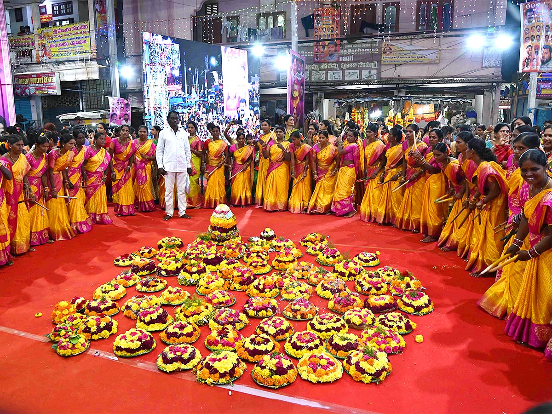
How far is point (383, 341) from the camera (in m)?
3.562
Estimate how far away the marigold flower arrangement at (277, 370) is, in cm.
309.6
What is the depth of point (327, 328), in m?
3.781
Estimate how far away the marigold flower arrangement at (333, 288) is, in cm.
463.3
